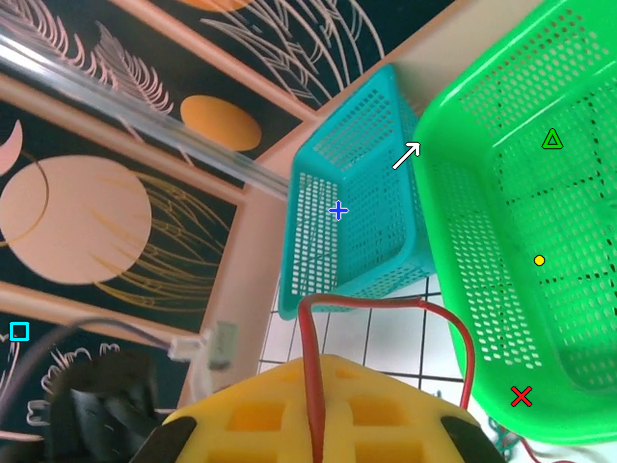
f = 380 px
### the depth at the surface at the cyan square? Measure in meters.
0.633

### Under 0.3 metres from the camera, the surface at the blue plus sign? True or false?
false

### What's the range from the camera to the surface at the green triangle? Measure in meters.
0.418

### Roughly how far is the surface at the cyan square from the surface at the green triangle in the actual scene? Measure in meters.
0.829

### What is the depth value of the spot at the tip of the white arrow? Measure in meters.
0.455

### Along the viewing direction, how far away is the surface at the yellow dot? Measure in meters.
0.379

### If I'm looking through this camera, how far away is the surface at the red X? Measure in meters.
0.277

